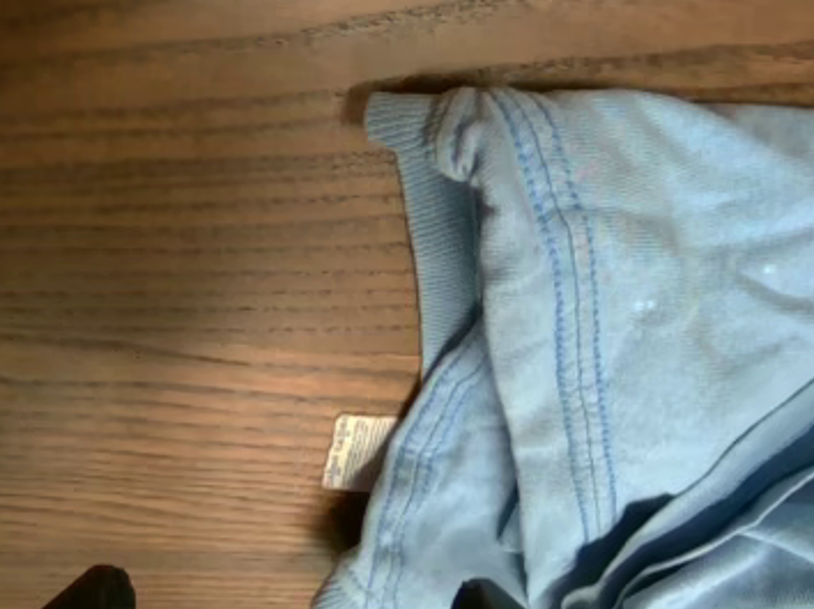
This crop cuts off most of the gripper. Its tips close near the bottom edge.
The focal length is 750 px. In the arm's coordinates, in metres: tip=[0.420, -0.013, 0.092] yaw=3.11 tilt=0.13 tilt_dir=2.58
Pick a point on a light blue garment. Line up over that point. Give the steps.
Light blue garment: at (711, 442)
Going straight down, the gripper lands at: (249, 279)
Error right in the picture ≈ 0.133 m
Error up in the picture ≈ -0.054 m
Picture right, in the arm's axes = (cos(yaw), sin(yaw)) = (cos(3.11), sin(3.11)) = (-1.000, 0.032)
Picture up, in the arm's axes = (-sin(yaw), cos(yaw)) = (-0.032, -1.000)
Move = error right · picture right + error up · picture up = 0.133 · (-1.000, 0.032) + (-0.054) · (-0.032, -1.000) = (-0.131, 0.058) m
New position = tip + move = (0.420, -0.013) + (-0.131, 0.058) = (0.289, 0.045) m
Length of the move = √((-0.131)² + 0.058²) = 0.143 m
Lined up already (within 0.02 m)? 0.143 ≥ 0.02, so no
